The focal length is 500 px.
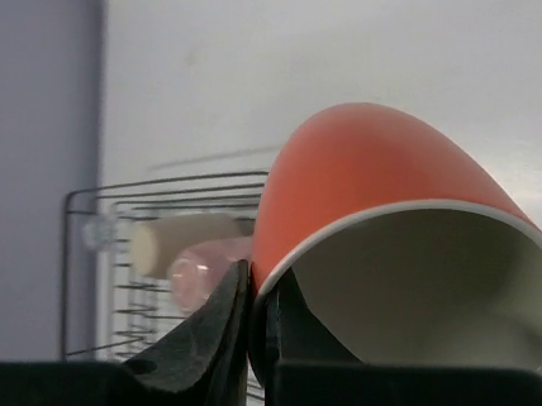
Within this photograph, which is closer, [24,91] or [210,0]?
[210,0]

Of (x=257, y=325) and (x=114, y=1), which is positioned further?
(x=114, y=1)

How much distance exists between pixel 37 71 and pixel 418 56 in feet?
2.146

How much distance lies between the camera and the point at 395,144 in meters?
0.138

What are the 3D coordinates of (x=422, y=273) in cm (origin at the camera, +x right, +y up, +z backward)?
(5.3, -2.5, -17.3)

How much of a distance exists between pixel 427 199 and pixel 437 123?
1.102 feet

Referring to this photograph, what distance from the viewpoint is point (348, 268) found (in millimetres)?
183

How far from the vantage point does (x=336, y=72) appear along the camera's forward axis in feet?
1.628

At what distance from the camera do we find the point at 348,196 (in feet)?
0.390

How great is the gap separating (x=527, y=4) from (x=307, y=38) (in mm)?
218

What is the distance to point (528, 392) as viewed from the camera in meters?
0.032

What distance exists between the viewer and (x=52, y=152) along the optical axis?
2.751 feet

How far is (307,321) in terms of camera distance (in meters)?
0.095

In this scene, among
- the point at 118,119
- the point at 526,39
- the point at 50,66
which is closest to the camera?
the point at 526,39

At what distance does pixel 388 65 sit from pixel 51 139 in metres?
0.611

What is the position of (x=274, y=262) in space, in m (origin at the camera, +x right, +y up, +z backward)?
(0.001, -0.014, -0.118)

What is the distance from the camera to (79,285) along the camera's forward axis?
854 mm

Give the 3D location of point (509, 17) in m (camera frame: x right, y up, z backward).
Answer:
(0.186, 0.145, -0.382)

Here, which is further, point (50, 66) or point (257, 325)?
point (50, 66)

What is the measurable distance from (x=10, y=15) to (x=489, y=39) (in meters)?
0.739

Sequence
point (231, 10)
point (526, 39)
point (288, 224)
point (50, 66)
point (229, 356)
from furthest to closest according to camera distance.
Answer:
point (50, 66)
point (231, 10)
point (526, 39)
point (288, 224)
point (229, 356)

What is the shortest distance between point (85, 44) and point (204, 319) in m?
0.908

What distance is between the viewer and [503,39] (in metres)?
0.385
